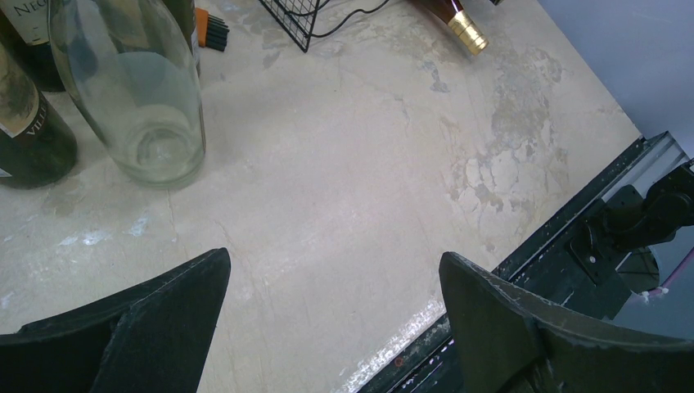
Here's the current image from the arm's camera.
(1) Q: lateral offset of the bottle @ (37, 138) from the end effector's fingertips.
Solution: 23.4 centimeters to the left
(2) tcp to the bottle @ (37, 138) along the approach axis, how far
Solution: 13.2 centimeters
